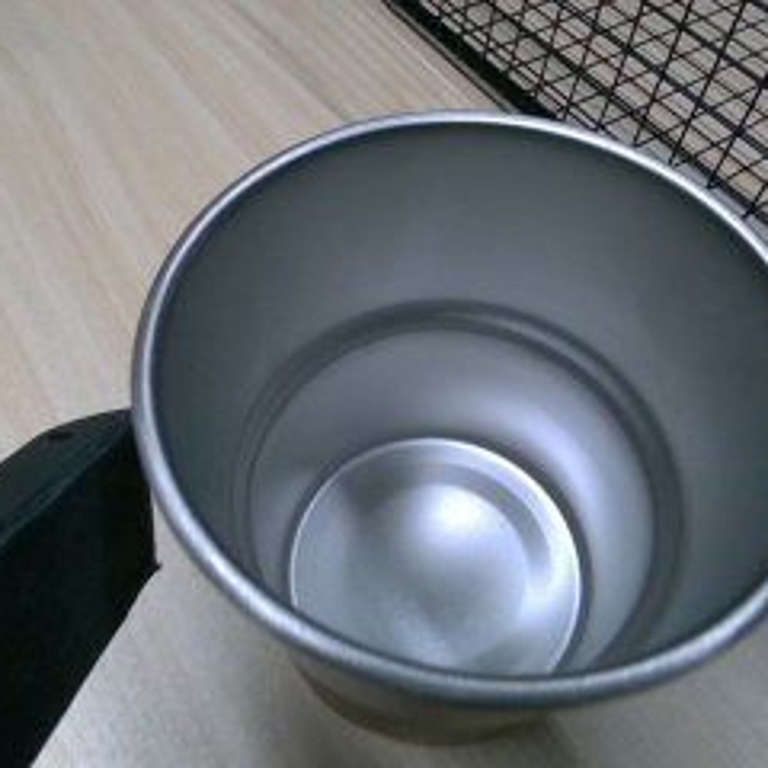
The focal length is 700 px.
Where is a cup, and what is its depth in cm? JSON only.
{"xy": [481, 481], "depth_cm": 14.2}
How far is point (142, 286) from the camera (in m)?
0.188
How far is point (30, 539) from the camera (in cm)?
6.4
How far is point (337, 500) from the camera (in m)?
0.141
